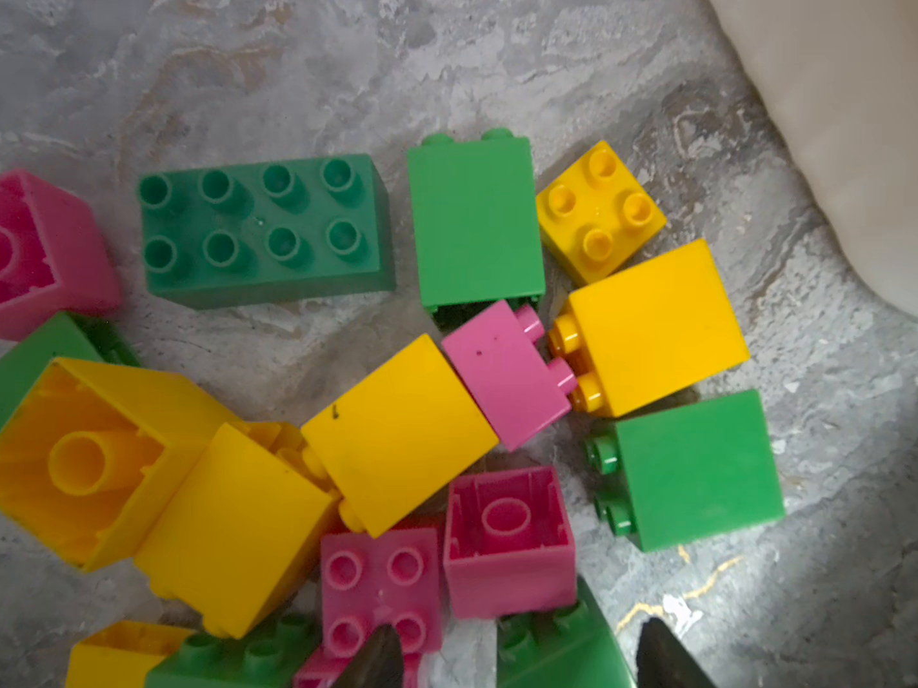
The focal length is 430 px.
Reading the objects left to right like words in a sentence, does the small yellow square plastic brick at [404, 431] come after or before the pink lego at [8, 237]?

After.

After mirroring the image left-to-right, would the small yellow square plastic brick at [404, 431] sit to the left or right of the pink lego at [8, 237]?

Left.

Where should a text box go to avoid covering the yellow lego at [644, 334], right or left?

Left.

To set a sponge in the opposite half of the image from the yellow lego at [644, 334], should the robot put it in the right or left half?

Left.

